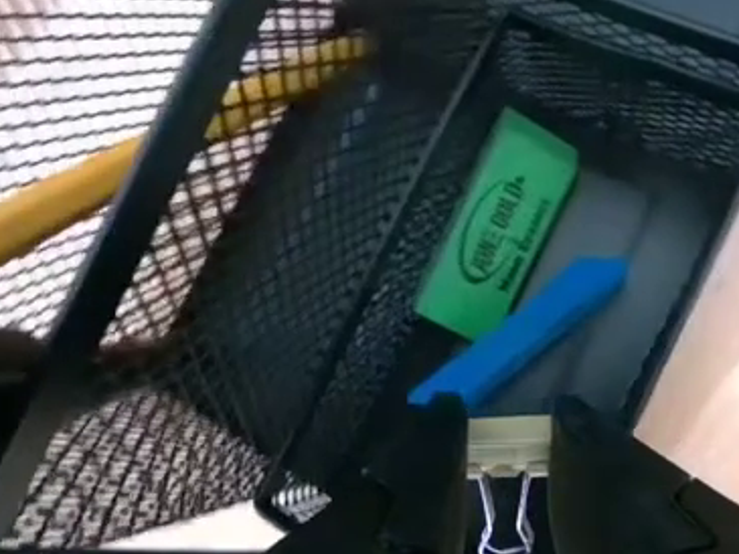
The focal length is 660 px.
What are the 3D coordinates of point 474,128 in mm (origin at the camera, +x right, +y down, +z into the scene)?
(24, -33, 145)

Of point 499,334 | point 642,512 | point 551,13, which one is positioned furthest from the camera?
point 499,334

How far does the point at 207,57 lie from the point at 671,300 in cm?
10.6

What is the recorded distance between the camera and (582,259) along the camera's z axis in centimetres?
13.7

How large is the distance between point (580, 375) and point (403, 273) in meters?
0.044

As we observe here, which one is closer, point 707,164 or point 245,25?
point 245,25

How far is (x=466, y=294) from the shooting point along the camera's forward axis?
0.452ft

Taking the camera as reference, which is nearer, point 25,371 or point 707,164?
point 25,371

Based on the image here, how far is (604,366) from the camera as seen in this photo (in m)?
0.135

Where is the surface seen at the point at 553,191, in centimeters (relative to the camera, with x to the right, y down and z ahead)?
(3.9, -1.8, 13.7)

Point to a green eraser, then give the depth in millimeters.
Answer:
[497,221], 138 millimeters

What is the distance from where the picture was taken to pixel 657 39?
0.103m

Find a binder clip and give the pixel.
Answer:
[499, 504]

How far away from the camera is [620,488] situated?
0.219 ft

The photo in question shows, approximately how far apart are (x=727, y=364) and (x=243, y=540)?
0.119 metres

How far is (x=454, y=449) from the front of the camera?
80 mm

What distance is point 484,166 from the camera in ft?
0.463

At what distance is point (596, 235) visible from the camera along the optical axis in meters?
0.140
